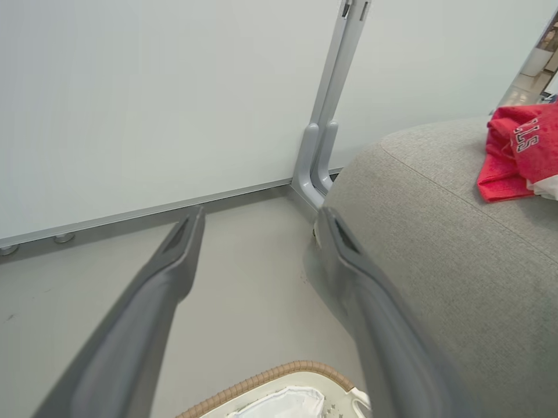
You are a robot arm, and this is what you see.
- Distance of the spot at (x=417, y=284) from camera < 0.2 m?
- no
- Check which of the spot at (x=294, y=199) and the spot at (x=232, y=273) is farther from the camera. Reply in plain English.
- The spot at (x=294, y=199), it's more distant.
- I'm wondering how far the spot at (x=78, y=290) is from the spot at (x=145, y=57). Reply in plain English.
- Around 0.424 m.
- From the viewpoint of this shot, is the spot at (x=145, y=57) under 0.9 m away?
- yes
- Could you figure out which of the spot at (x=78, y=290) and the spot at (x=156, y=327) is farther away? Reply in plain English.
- The spot at (x=78, y=290), it's more distant.
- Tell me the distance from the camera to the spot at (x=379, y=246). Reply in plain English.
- It's about 0.431 m away.
